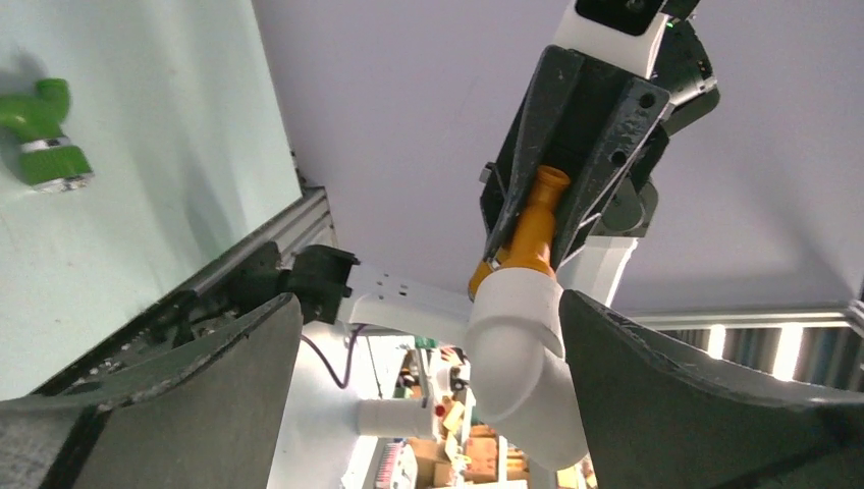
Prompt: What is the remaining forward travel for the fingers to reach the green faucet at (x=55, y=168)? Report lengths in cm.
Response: 16.0 centimeters

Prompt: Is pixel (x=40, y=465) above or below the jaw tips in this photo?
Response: below

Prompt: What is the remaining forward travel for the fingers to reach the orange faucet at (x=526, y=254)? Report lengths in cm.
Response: 4.2 centimeters

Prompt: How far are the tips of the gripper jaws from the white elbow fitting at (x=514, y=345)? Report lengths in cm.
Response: 3.3 centimeters

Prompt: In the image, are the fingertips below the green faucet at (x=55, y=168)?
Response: yes

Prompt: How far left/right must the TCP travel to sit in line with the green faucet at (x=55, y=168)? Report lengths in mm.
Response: left 269 millimeters

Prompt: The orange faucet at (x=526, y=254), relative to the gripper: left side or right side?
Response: right

